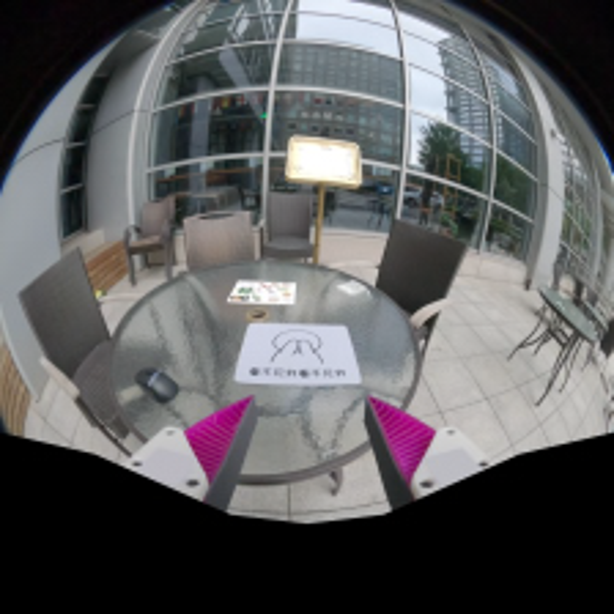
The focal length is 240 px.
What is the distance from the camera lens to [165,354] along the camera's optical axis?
0.501 metres

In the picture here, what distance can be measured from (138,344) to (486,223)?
4.465 meters

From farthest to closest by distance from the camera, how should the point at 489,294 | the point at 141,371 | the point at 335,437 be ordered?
the point at 489,294
the point at 141,371
the point at 335,437

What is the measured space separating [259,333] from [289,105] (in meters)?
3.047

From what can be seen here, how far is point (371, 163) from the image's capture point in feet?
8.591

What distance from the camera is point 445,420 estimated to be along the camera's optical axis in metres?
1.175

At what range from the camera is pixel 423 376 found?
59.28 inches

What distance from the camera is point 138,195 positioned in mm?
2395

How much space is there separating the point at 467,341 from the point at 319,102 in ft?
10.599

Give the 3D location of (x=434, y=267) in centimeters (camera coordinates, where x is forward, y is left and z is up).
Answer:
(122.0, -72.2, 22.2)

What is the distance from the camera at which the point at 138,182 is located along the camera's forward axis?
2.302 m

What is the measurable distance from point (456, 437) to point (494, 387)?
197.9cm

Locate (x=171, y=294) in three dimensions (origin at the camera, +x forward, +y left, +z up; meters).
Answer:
(0.750, 0.481, 0.041)

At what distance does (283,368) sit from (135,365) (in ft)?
1.199

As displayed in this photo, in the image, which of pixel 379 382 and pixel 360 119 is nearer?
pixel 379 382

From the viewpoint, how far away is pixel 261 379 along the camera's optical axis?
47.3cm

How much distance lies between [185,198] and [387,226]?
294.3cm

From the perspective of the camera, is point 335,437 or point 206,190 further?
point 206,190

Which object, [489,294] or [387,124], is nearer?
[387,124]

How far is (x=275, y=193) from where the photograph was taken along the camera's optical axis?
2538mm

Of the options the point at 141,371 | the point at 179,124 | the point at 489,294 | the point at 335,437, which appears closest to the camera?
the point at 335,437

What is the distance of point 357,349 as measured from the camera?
576mm

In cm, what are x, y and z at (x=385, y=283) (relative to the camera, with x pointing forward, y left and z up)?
(150.0, -50.3, 14.6)
